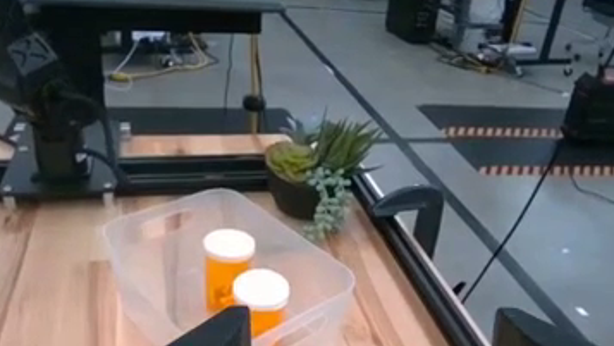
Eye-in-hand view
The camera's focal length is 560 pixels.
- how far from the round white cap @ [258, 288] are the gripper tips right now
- about 342 mm
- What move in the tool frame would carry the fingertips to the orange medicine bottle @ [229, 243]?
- left by 97 mm, then down by 129 mm, then forward by 367 mm
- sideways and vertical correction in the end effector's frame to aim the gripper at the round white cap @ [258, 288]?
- left by 65 mm, then down by 142 mm
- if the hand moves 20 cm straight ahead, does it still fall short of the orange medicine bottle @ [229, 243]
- yes
